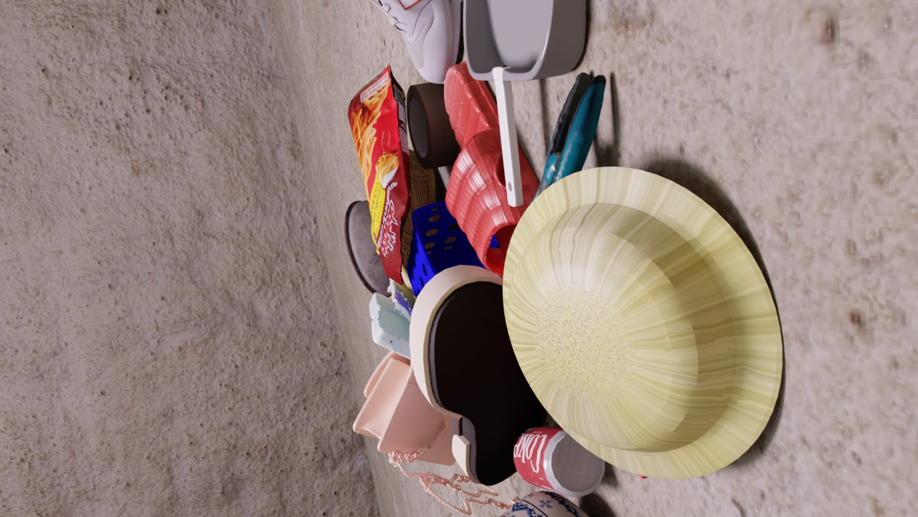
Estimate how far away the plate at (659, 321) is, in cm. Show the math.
Edge pixels: (641, 170), (641, 474)
True size across the view ≈ 17.2 cm
Size in the image = 474 − 170 = 304 px
Focal length ≈ 660 px
Depth = focal length × true size ÷ size in the image = 660 × 17.2 ÷ 304 = 37.3 cm
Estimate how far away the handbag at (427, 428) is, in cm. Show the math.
Edge pixels: (387, 353), (507, 509)
True size across the view ≈ 22.5 cm
Size in the image = √((507 − 387)² + (509 − 353)²) = 197 px
Depth = focal length × true size ÷ size in the image = 660 × 22.5 ÷ 197 = 75.4 cm
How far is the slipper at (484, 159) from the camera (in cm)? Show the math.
Edge pixels: (460, 63), (501, 275)
True size across the view ≈ 19.2 cm
Size in the image = √((501 − 460)² + (275 − 63)²) = 216 px
Depth = focal length × true size ÷ size in the image = 660 × 19.2 ÷ 216 = 58.7 cm
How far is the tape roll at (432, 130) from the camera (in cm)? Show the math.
Edge pixels: (419, 83), (441, 167)
True size across the view ≈ 9.6 cm
Size in the image = √((441 − 419)² + (167 − 83)²) = 87 px
Depth = focal length × true size ÷ size in the image = 660 × 9.6 ÷ 87 = 72.8 cm
